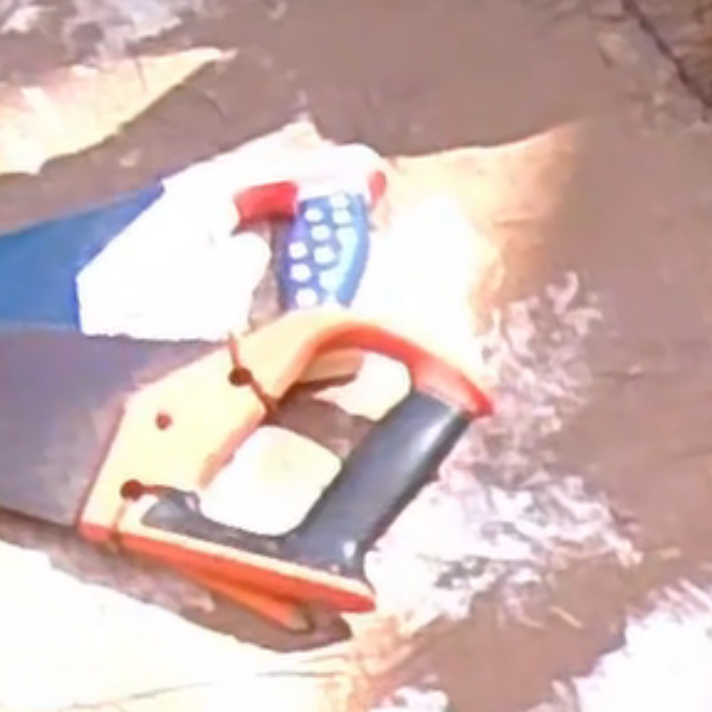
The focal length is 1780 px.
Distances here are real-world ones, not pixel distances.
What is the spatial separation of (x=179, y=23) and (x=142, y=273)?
0.633 ft

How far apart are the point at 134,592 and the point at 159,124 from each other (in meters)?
0.278

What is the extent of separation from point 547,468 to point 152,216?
0.224m

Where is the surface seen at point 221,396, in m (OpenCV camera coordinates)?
(-0.058, 0.018, 0.769)

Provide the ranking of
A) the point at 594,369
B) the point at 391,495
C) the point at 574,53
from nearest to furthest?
the point at 391,495
the point at 594,369
the point at 574,53

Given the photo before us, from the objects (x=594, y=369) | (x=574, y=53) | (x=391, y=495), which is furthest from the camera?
(x=574, y=53)

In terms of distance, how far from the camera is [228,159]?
87.2cm

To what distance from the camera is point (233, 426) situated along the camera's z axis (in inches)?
30.24

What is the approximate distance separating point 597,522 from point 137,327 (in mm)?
229

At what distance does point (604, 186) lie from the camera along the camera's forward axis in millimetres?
880

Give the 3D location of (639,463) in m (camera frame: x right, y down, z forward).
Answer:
(0.123, 0.047, 0.788)

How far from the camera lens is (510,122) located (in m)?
0.907

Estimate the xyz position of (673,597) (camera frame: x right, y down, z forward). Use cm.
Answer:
(13.1, 10.0, 74.8)

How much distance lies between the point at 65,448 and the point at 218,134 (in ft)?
0.718

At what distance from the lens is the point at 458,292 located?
2.778 ft

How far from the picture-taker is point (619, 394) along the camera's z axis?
2.664 feet

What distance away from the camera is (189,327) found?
842 mm

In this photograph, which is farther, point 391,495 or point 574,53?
point 574,53

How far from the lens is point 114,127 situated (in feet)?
3.037

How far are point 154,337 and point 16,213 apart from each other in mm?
118

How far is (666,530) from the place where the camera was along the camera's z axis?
0.769 m
